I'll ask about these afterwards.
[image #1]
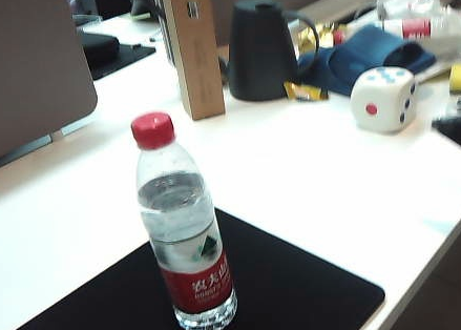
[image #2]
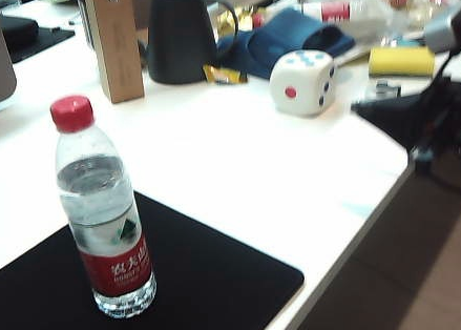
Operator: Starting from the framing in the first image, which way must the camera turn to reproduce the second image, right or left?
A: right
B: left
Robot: A
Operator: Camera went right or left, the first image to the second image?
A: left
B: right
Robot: B
